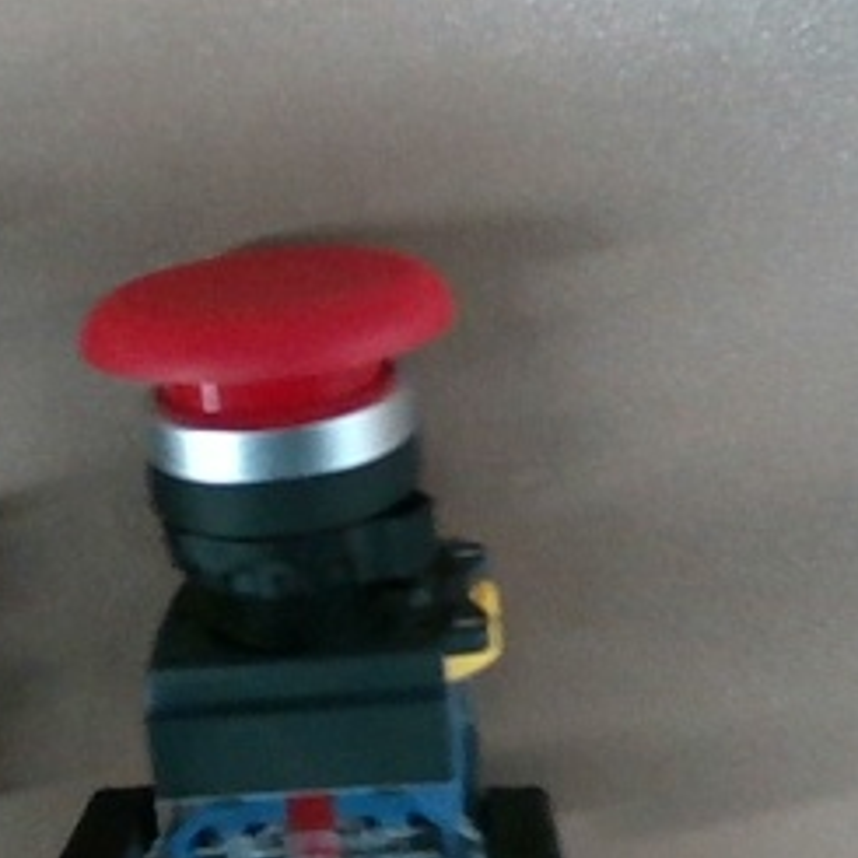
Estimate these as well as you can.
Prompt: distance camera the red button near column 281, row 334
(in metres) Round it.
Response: 0.13 m

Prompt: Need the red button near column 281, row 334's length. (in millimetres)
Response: 37 mm

